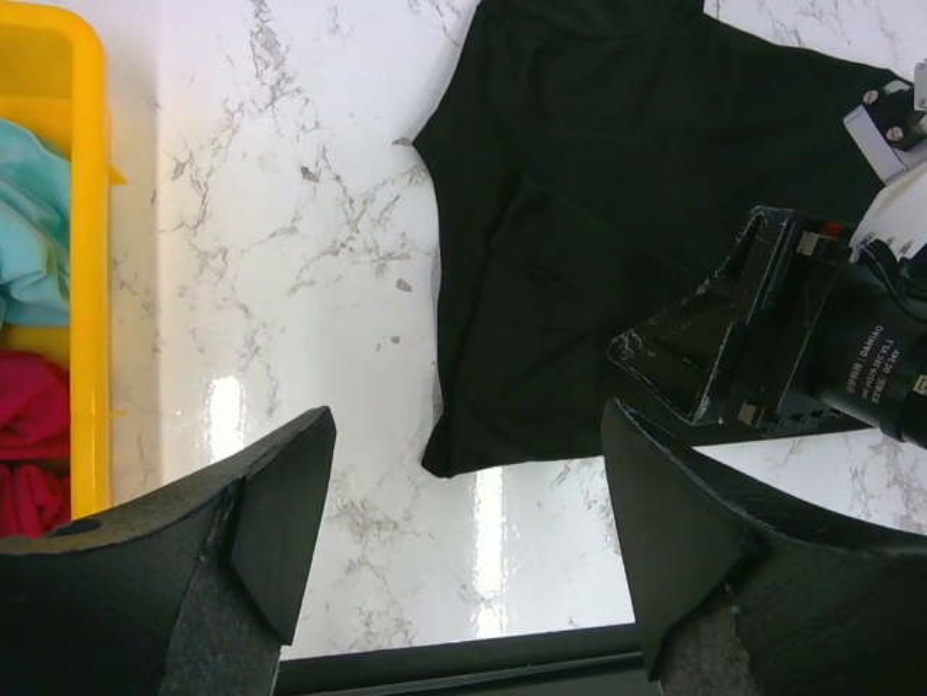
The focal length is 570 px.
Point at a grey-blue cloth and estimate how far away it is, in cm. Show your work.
Position in the image: (34, 173)
Endpoints: (35, 137), (35, 325)
Apparent span = 325 − 137 = 188 px
True span ≈ 9.3 cm
Depth = focal length × true span ÷ apparent span = 570 × 9.3 ÷ 188 = 28.2 cm
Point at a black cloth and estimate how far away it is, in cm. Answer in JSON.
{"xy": [603, 141], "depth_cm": 39.1}
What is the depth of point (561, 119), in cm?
38.3
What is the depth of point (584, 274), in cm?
37.9
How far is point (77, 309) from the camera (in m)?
0.25
